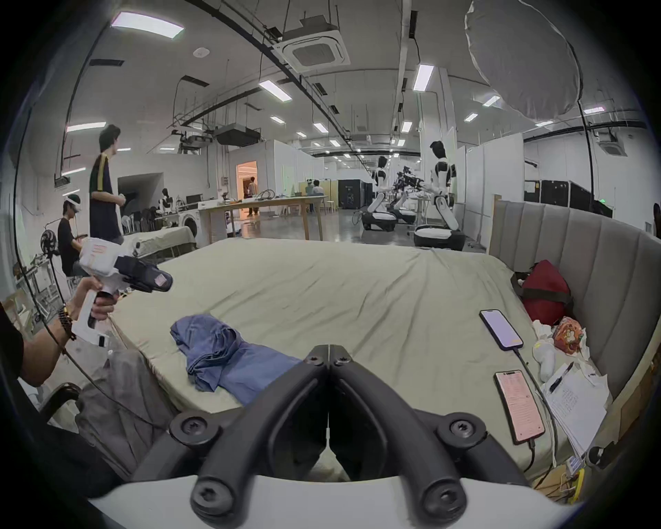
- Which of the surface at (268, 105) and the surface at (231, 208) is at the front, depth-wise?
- the surface at (231, 208)
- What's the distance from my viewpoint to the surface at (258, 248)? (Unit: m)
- 1.18 m
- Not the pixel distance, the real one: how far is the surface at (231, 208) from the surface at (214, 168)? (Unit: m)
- 6.24 m
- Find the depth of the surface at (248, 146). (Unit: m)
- 6.52 m
